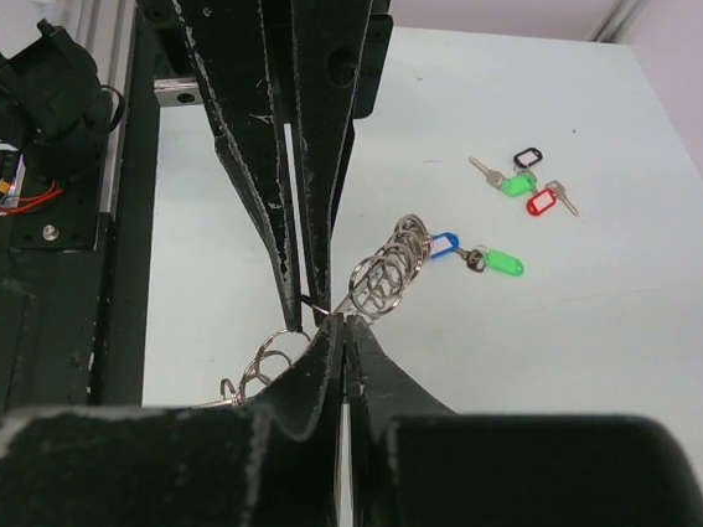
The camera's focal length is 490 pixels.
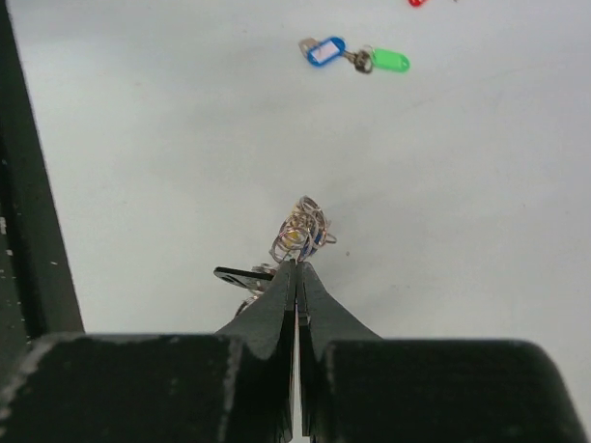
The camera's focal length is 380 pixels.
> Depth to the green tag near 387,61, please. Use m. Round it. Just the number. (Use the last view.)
0.42
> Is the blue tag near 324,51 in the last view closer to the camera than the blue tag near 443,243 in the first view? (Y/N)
Y.
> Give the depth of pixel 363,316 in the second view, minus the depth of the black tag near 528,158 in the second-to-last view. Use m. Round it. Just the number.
-0.24
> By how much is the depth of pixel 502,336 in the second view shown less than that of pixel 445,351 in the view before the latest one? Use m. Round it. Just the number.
0.08
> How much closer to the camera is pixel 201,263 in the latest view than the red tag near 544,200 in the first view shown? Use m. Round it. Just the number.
0.23
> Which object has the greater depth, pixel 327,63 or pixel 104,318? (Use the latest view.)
pixel 327,63
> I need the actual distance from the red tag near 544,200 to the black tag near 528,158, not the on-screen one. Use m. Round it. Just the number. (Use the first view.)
0.07
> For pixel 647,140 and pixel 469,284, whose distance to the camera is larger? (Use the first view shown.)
pixel 647,140
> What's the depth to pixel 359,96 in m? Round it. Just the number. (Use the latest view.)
0.41
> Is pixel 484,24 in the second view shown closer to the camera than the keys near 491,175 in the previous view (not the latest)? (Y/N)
Y.
